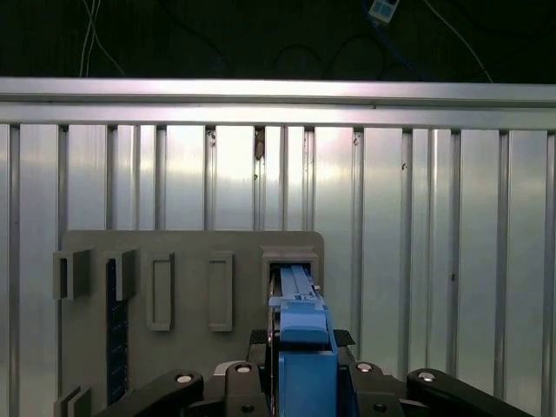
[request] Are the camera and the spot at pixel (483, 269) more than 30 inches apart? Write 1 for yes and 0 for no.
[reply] 0
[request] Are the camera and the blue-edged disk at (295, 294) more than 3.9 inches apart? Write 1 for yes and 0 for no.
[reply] 1
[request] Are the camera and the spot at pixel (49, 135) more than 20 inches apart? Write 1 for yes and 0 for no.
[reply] 0
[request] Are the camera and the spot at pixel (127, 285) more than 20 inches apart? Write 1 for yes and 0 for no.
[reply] 0
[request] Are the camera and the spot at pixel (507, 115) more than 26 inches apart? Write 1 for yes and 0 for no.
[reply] 0
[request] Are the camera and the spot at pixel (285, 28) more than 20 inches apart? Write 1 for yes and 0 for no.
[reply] 1
